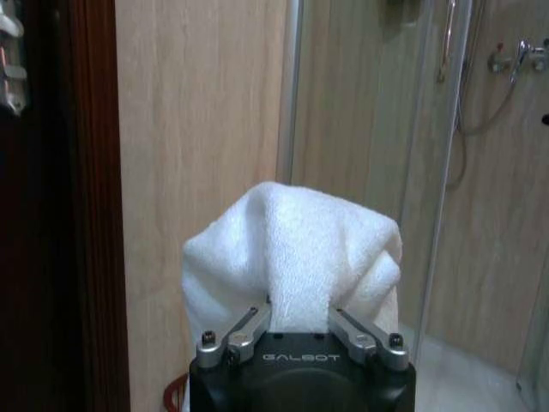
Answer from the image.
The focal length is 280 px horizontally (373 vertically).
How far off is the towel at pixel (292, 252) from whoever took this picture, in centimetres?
17.4 centimetres
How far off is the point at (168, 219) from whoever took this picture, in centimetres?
61.5 centimetres
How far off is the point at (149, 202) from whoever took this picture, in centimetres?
57.7 centimetres
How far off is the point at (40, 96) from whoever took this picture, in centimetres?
48.4 centimetres
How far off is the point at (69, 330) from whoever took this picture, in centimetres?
53.9 centimetres
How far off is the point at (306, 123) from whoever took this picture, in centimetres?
84.9 centimetres
